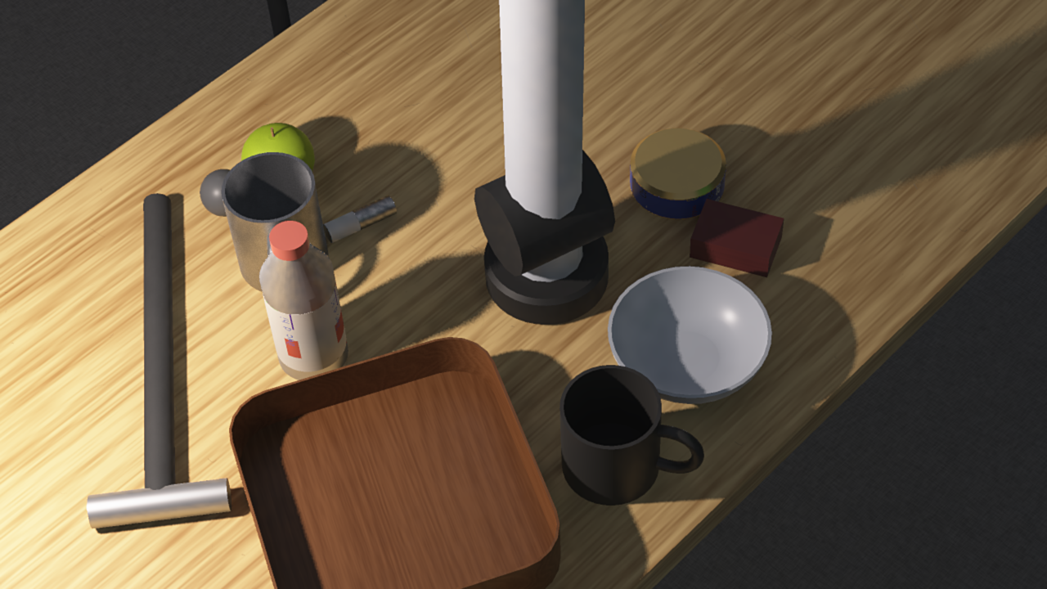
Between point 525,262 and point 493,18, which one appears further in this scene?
point 493,18

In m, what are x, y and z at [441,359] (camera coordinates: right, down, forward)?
(-0.068, 0.054, 1.564)

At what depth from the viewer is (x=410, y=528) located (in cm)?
148.8

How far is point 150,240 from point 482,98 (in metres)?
0.34

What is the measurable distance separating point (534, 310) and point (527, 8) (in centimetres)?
33.7

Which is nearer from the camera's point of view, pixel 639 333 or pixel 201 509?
pixel 201 509

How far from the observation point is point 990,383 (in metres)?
2.58

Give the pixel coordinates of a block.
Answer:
(736,237)

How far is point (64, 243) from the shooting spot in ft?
5.52

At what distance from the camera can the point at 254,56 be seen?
1.82 m

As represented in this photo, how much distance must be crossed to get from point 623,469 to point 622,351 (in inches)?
5.49

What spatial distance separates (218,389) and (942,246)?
0.64 metres

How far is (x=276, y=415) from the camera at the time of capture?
5.074 feet

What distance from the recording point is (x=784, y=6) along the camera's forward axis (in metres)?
1.83

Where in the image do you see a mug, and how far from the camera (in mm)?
(617, 420), 1537 mm

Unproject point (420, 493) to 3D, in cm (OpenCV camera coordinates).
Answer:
(-8.2, 15.9, 150.7)

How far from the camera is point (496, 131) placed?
68.79 inches

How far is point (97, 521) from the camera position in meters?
1.49

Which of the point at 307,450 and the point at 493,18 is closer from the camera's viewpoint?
the point at 307,450
